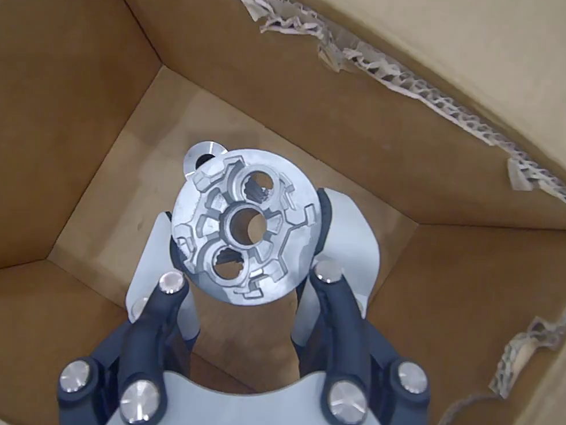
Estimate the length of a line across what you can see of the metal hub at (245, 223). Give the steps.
True size ≈ 5.5 cm
Endpoints: (222, 300), (267, 152)
Size in the image = √((267 − 222)² + (300 − 152)²) = 155 px
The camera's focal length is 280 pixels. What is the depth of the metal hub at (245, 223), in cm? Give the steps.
Distance from the camera = focal length × true size ÷ size in the image = 280 × 5.5 ÷ 155 = 9.9 cm
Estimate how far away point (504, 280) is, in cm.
15.2
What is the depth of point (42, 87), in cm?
15.8
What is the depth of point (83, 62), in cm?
17.5
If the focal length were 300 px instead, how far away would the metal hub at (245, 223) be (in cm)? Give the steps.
Distance from the camera = focal length × true size ÷ size in the image = 300 × 5.5 ÷ 155 = 10.6 cm
